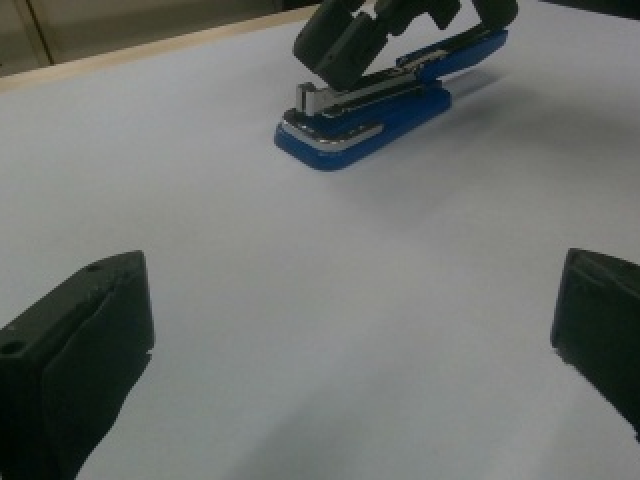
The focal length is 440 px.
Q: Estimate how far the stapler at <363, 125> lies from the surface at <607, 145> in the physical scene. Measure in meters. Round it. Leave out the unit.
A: 0.16
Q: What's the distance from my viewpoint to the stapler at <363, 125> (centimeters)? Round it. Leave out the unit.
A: 27
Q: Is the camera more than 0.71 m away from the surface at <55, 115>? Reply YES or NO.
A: NO
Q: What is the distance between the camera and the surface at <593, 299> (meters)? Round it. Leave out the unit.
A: 0.08
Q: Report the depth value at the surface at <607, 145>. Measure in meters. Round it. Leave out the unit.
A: 0.29
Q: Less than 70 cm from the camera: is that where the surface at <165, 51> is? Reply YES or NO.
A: YES
